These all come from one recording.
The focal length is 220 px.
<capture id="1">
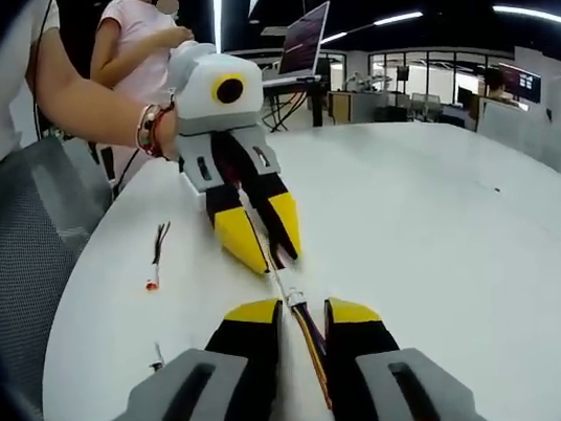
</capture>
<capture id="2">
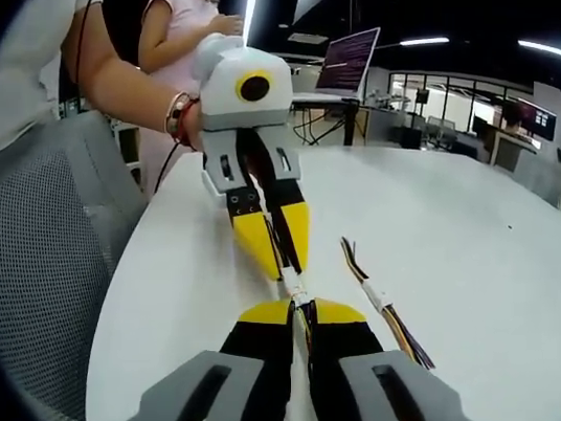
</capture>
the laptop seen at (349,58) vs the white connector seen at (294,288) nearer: white connector
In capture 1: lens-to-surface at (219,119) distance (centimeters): 17.3
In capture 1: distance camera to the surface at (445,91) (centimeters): 370.2
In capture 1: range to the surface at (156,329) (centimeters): 12.0
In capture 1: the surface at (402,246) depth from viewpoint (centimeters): 16.8
